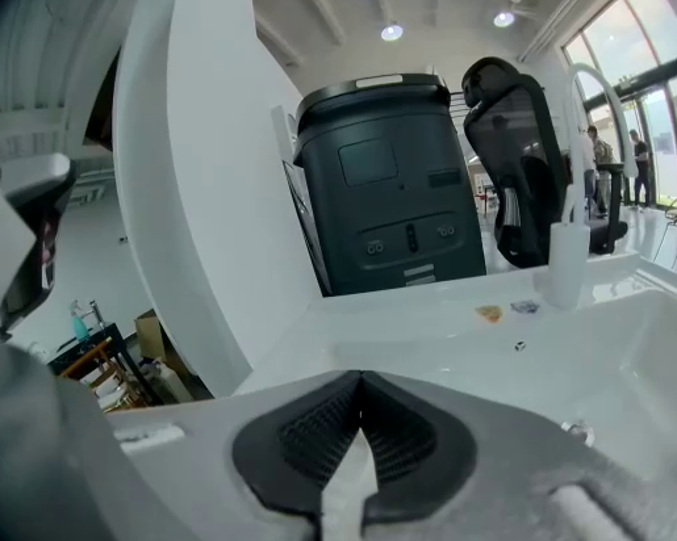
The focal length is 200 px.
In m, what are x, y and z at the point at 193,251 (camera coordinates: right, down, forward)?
(-0.170, -0.022, 0.209)

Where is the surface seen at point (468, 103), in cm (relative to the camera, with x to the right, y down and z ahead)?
(49.2, -67.1, 53.8)

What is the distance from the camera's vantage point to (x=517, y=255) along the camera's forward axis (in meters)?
0.66

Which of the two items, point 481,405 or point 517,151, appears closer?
point 481,405

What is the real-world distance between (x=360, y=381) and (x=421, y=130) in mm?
649

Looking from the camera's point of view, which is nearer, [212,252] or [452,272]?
[212,252]

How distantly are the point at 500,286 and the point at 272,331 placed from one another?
368mm

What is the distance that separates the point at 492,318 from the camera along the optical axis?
0.727 feet

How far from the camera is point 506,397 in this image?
167 mm

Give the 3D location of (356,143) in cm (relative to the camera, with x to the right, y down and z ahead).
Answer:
(4.5, -36.3, 50.8)

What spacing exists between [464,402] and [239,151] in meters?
0.38

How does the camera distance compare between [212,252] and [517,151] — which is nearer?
[212,252]

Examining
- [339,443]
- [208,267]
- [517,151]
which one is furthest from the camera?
[517,151]

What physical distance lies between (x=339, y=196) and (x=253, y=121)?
315mm

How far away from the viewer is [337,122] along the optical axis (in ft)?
1.64

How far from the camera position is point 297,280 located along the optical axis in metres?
0.38

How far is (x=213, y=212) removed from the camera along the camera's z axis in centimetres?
23.1

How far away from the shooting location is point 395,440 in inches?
2.73

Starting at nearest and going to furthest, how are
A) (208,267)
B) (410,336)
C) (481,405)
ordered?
(481,405) → (208,267) → (410,336)

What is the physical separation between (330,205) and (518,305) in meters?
0.53

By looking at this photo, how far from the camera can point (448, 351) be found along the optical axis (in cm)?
22.8

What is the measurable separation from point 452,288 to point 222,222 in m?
0.36

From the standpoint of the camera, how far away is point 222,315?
9.00 inches
